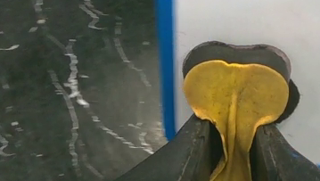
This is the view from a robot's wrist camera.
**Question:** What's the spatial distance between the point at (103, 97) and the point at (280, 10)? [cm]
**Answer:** 10.0 centimeters

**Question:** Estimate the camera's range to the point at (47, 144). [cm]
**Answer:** 18.9 centimeters

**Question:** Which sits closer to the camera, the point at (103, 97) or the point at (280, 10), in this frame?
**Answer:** the point at (280, 10)

